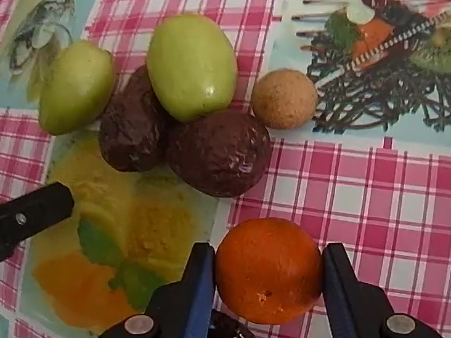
To grasp the tan round fruit, the gripper must open about 1.0 inches.
Measured from the camera, the tan round fruit is 5.6 inches away.
Along the camera's viewing axis, the orange mandarin is 4.0 inches out.
